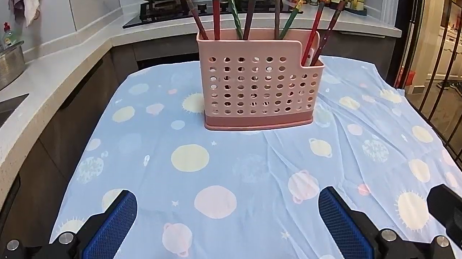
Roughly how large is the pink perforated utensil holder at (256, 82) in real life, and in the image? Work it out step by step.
Real size ≈ 15.9 cm
Opposite edges: (259, 28), (263, 129)
Size in the image = √((263 − 259)² + (129 − 28)²) = 101 px
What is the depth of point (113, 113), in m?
0.401
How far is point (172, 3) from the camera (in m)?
0.930
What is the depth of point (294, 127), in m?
0.355
